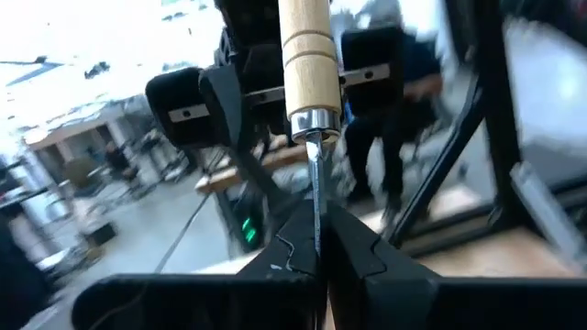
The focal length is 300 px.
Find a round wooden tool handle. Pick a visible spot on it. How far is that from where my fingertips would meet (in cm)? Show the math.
Where the fingertips would meet: pixel (322, 219), depth ≈ 11.0 cm
Round wooden tool handle: pixel (310, 67), depth ≈ 9.6 cm
Forward = object depth - fingertip depth = 9.6 - 11.0 = -1.4 cm
Right of the fingertips ≈ -0.5 cm
Down from the fingertips ≈ -5.1 cm
Straight-line distance = sqrt(forward^2 + right^2 + down^2) = sqrt((-1.4)^2 + (-0.5)^2 + (-5.1)^2) = 5.3 cm
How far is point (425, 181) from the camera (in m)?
0.488
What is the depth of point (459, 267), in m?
0.462
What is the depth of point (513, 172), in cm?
45.2
